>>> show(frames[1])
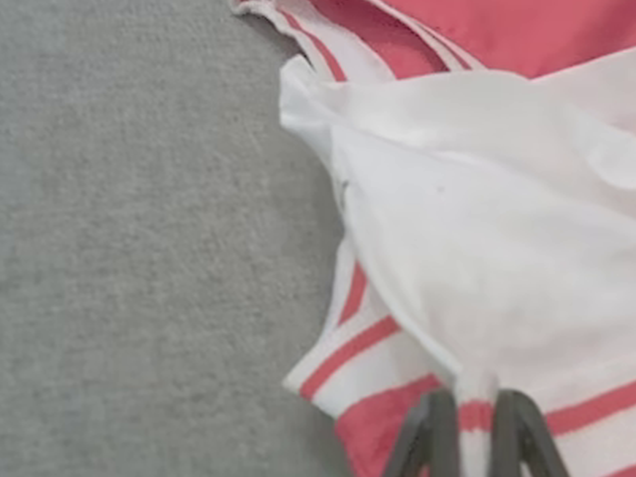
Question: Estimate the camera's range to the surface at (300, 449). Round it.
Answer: around 0.13 m

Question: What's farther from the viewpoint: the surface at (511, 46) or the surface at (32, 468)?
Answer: the surface at (511, 46)

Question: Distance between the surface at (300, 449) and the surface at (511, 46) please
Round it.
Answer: around 0.14 m

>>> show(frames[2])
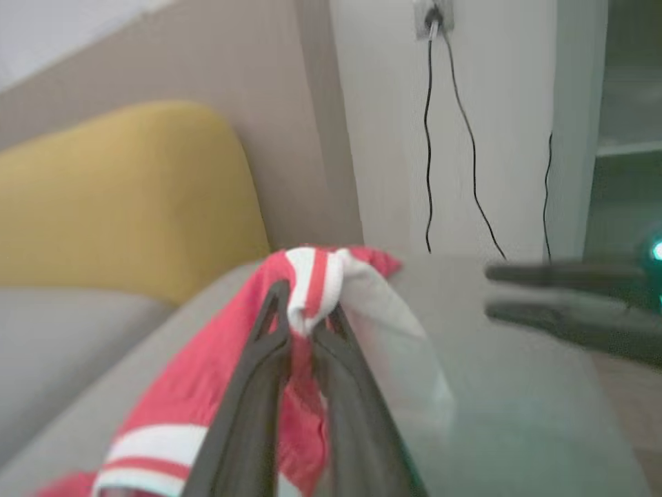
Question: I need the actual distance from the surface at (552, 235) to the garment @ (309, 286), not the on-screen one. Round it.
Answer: around 1.08 m

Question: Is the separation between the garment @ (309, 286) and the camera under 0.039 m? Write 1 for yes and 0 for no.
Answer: 0

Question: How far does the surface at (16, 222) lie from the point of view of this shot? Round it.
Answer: around 0.75 m

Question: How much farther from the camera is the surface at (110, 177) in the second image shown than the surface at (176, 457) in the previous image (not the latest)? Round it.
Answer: 0.46 m

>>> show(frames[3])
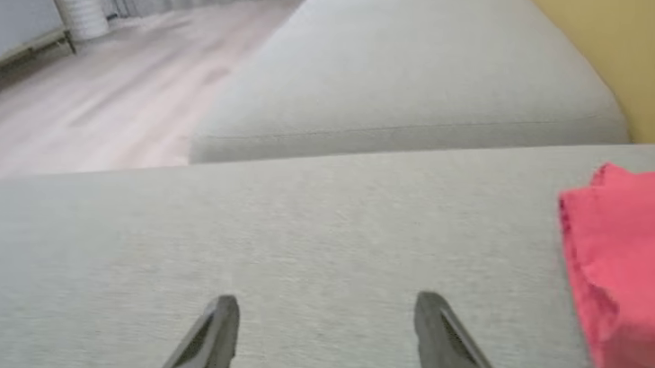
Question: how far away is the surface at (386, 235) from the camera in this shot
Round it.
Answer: around 0.28 m

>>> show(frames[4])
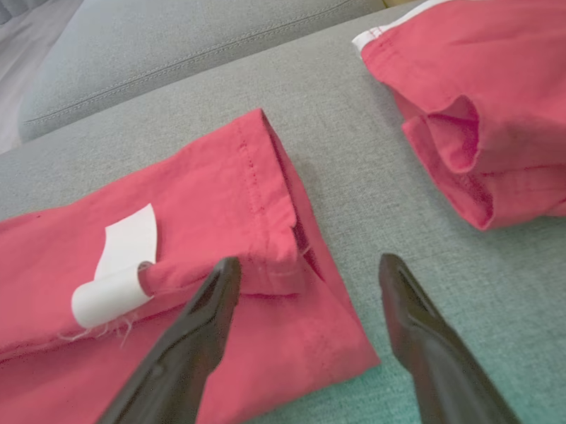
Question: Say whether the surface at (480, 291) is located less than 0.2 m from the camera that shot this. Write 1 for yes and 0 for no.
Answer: 1

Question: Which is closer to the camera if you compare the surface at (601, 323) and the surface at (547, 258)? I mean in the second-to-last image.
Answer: the surface at (601, 323)

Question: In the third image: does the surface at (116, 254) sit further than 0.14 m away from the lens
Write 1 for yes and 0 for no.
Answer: 1

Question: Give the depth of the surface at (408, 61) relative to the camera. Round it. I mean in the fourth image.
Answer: around 0.17 m

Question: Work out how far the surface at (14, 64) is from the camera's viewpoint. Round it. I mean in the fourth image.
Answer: around 2.03 m

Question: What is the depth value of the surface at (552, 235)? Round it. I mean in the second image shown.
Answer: around 0.98 m

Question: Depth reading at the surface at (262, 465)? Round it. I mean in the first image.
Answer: around 0.13 m

